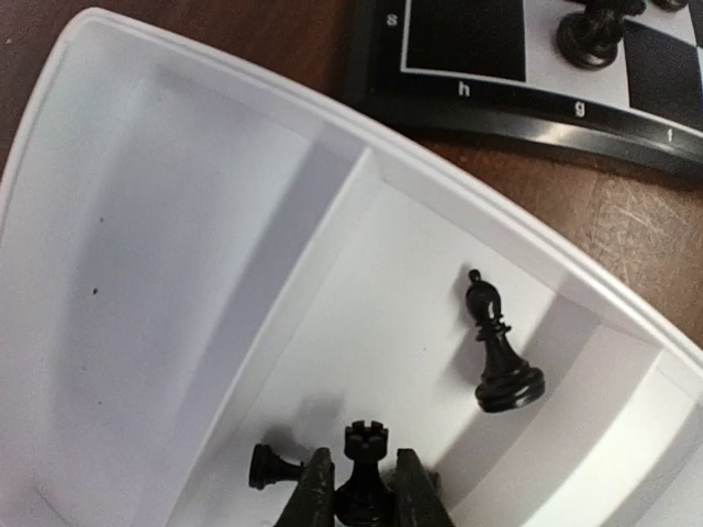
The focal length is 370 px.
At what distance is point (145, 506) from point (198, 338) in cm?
9.7

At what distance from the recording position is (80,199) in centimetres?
11.4

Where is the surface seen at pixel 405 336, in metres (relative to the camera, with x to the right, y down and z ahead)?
(0.013, 0.017, 0.103)

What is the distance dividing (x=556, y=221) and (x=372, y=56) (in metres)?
0.07

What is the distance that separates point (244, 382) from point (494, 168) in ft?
0.30

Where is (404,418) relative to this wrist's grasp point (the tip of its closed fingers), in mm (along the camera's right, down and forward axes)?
(12, -9, 13)

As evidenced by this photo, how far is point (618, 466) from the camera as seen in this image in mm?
98

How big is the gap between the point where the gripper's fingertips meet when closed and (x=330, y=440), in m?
0.02

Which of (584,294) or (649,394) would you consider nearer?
(584,294)

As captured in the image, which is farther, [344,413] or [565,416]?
[344,413]

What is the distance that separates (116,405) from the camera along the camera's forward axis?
0.12 metres

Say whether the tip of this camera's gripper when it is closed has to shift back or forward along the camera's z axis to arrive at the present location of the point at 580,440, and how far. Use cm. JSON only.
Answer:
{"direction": "back", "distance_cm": 1.8}

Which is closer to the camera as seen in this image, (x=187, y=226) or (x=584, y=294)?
(x=584, y=294)

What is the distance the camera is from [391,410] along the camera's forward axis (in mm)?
106

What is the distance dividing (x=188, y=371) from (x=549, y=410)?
0.12 metres

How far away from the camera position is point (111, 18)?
0.07m

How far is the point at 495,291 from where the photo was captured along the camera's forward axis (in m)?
0.10

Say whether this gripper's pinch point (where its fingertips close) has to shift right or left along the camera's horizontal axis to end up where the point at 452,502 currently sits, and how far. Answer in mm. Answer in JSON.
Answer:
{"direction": "right", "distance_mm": 29}

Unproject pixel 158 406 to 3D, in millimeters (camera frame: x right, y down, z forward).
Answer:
(-76, 49, 118)

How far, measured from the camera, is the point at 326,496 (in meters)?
0.07

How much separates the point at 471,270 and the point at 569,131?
4.6 centimetres

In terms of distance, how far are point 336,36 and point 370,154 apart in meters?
0.06

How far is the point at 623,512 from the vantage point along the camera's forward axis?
0.10m

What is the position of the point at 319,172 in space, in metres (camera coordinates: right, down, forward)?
(-0.012, -0.029, 0.102)

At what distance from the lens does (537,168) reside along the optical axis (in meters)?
0.10
